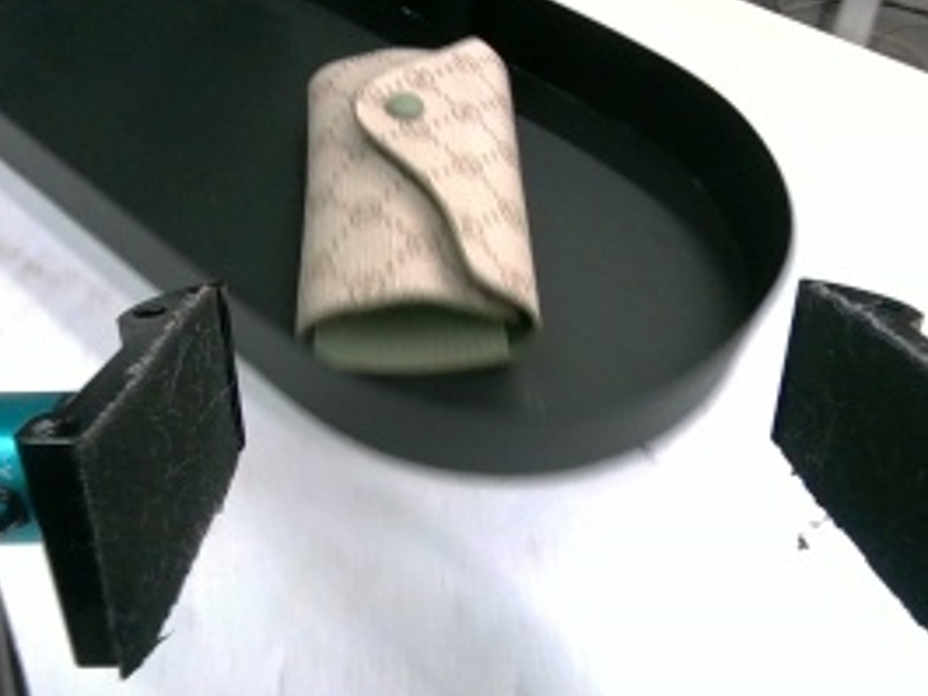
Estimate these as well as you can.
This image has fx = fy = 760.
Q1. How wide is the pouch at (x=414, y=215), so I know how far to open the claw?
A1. 5.9 cm

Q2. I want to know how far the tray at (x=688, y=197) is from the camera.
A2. 24.0 cm

